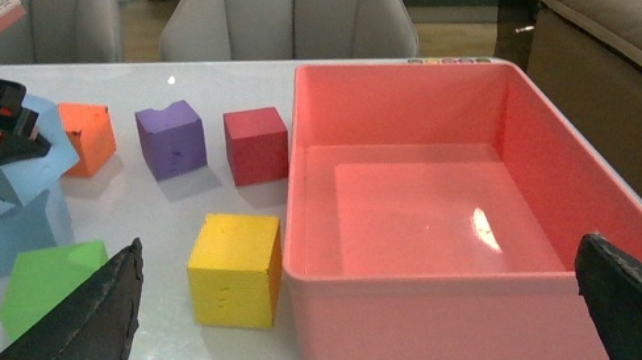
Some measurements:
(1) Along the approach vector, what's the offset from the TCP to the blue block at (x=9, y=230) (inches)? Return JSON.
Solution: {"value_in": 10.2}
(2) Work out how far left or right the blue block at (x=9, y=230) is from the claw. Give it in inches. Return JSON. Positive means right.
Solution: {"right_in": -9.7}
